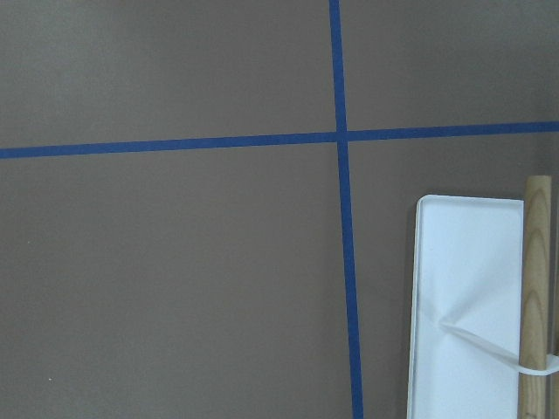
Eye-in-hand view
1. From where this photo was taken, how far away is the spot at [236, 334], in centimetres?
roughly 38.1 cm
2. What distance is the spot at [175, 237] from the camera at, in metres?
roughly 0.388 m
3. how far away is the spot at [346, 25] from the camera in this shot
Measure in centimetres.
roughly 39.9 cm
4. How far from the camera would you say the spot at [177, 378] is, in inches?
roughly 14.9 in
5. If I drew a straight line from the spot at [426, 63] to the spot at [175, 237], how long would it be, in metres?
roughly 0.296 m
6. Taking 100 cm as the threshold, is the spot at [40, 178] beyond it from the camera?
no
